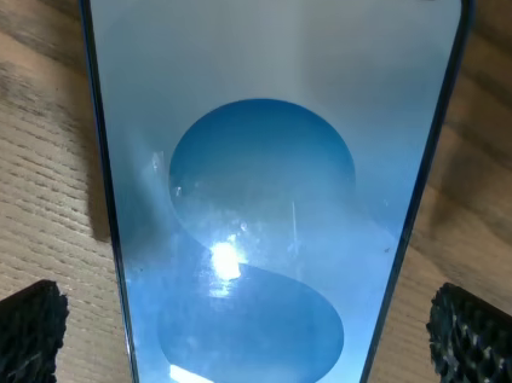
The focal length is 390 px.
State the distance between the gripper fingertips and the phone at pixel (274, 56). [mm] -> Approximately 58 millimetres.
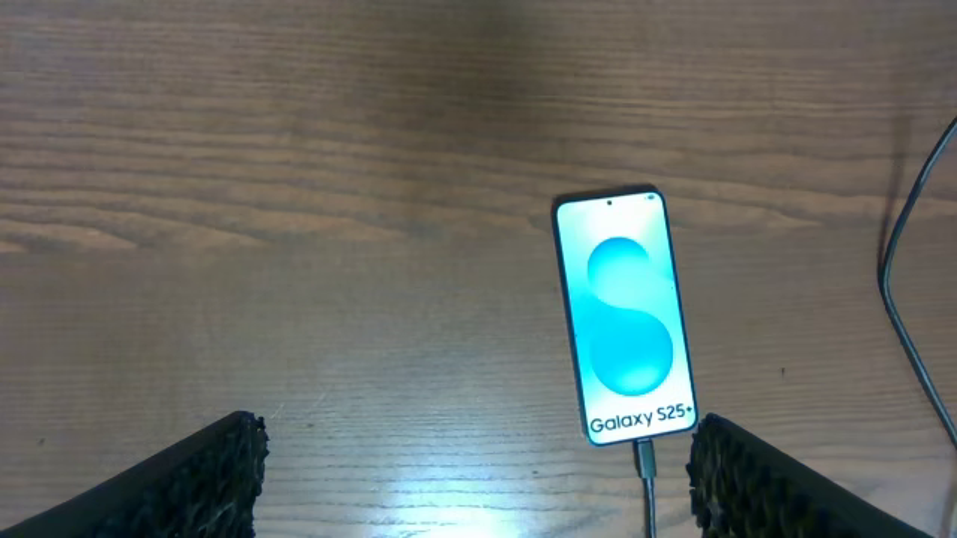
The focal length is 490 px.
State the distance between the gripper fingertips and the phone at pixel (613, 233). [mm] -> Approximately 240 millimetres.
